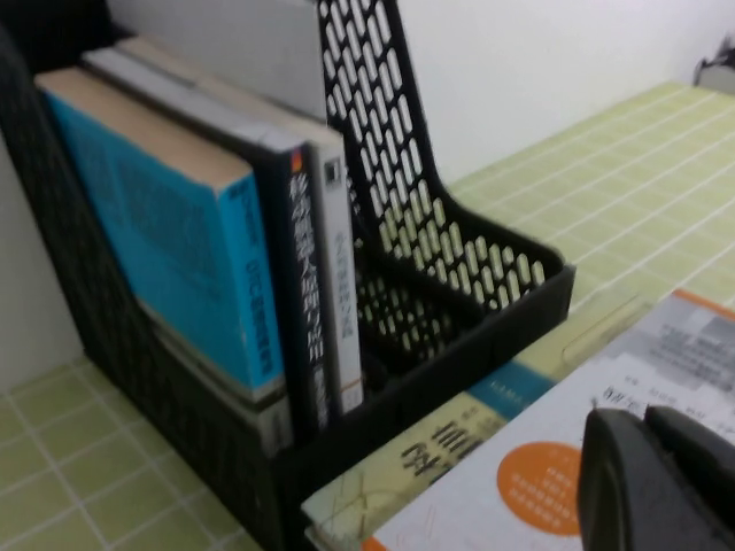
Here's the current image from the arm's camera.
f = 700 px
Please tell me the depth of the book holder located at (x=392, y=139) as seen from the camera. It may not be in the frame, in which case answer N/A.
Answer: 563 millimeters.
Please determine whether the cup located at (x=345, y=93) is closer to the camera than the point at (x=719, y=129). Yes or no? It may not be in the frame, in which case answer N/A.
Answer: N/A
